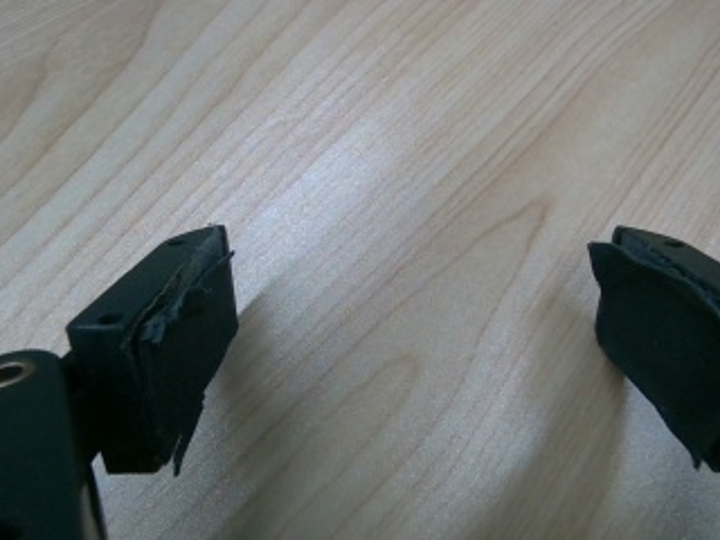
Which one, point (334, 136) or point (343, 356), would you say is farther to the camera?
point (334, 136)

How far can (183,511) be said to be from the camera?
0.088m

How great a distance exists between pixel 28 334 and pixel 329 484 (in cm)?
7.0

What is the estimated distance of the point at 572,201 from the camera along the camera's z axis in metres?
0.113

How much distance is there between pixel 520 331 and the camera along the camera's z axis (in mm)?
100

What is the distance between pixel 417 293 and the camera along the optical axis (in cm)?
10.5

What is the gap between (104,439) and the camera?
0.068 m

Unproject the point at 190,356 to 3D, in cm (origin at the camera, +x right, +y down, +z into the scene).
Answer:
(-2.6, 1.3, 7.6)

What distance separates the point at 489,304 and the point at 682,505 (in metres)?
0.050

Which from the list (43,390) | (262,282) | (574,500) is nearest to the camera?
(43,390)

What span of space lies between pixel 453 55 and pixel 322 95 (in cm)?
3.8

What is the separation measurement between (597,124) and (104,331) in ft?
0.391

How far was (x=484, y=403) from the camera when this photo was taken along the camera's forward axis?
9.4 centimetres

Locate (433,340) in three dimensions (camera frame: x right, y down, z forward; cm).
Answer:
(1.5, 1.5, 10.0)

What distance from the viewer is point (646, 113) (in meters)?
0.123

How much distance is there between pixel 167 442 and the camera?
70 millimetres

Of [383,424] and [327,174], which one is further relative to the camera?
[327,174]

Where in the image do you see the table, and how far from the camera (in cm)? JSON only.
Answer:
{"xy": [379, 145], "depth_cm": 12.2}
